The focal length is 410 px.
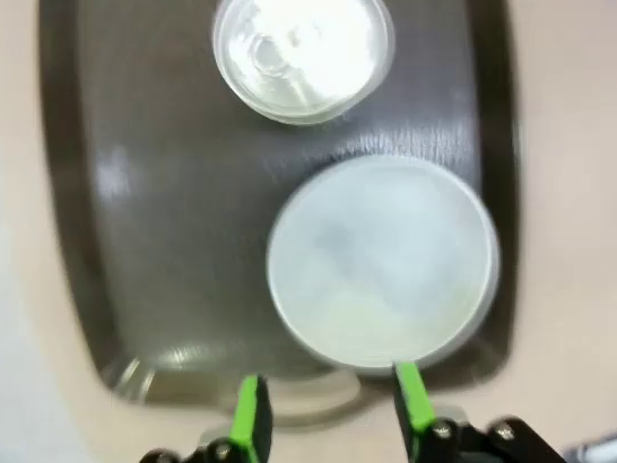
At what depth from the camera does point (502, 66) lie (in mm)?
227

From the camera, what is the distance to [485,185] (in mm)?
244

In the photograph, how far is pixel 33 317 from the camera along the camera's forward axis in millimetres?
249

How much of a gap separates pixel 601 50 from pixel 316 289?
274 mm

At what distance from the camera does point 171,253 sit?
24.3 centimetres

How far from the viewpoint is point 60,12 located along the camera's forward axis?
20.1cm

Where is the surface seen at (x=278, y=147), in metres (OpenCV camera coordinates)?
(-0.017, -0.049, 0.233)

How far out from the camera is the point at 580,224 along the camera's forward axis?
259mm

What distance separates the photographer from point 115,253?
0.792 feet

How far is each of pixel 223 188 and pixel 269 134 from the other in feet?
0.135

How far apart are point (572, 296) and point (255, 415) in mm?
271

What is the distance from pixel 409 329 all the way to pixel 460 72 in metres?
0.166

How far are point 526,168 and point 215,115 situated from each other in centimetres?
20.1

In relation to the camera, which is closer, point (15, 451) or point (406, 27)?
point (406, 27)

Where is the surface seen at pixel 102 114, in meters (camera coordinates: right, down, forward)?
(-0.125, -0.071, 0.220)

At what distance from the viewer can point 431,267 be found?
0.247 m

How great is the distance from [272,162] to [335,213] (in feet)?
0.154

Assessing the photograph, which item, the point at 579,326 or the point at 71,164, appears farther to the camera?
the point at 579,326

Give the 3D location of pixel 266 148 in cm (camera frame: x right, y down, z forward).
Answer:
(-2.4, -4.8, 23.2)

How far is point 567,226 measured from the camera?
0.847 ft
